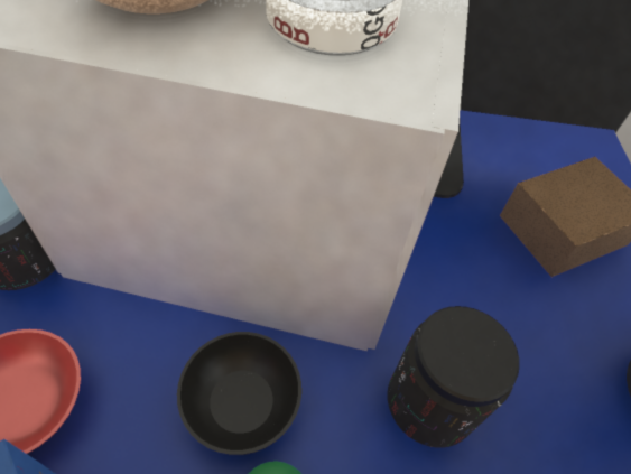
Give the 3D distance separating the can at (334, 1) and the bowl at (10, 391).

0.423 metres

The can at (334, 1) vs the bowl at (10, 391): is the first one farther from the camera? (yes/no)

no

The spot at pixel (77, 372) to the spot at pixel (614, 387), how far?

0.492 metres

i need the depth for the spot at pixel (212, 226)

0.396 metres

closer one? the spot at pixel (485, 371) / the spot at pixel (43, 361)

the spot at pixel (485, 371)

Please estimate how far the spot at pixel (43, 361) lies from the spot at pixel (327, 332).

0.263 metres

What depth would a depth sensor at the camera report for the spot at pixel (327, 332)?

0.492 metres

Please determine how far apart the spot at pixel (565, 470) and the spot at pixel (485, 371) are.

0.158 metres

